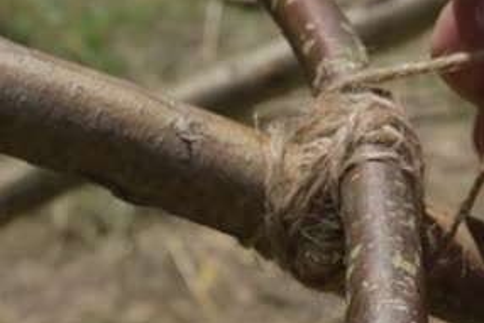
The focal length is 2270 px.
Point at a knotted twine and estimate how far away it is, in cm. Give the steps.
Pixel: (322, 175)
Edge pixels: (278, 264), (374, 92)
Size in the image = sqrt((374 - 278)**2 + (264 - 92)**2) = 197 px
Actual size ~ 3.3 cm
Depth = focal length * actual size / size in the image = 2270 * 3.3 / 197 = 38.0 cm
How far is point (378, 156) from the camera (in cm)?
37.6
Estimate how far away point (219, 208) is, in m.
0.374
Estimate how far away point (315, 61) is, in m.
0.399
